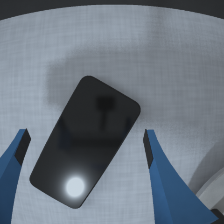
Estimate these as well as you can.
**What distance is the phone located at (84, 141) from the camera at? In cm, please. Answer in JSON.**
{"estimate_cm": 18.3}

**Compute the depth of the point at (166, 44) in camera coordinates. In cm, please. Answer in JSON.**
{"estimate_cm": 18.9}

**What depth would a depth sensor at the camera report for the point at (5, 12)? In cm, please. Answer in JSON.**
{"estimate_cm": 17.8}

